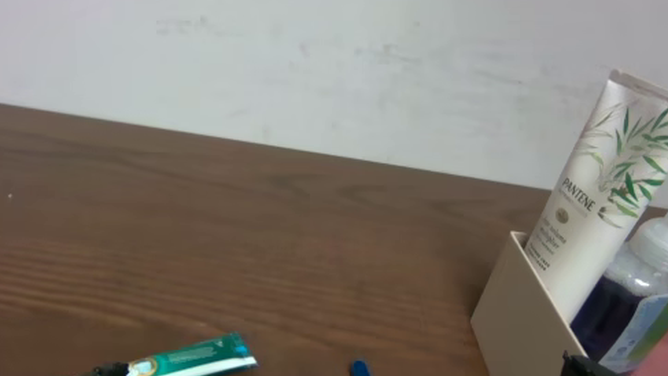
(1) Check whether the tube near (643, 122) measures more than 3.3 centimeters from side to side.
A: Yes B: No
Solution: A
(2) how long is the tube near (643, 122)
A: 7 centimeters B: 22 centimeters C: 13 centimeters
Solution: C
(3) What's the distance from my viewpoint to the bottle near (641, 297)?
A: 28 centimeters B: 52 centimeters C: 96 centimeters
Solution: A
